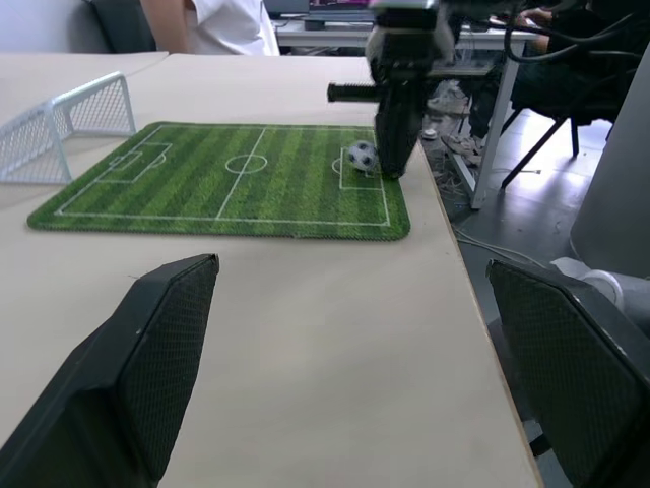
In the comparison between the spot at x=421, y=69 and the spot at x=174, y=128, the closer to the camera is the spot at x=421, y=69.
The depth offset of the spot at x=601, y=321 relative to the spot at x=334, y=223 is -7 inches.
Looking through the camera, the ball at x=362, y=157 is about 12 inches away.
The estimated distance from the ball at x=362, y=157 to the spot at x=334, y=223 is 3 inches.
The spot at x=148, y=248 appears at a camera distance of 9 inches.
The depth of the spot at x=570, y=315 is 3 inches.
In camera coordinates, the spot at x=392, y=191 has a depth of 11 inches.
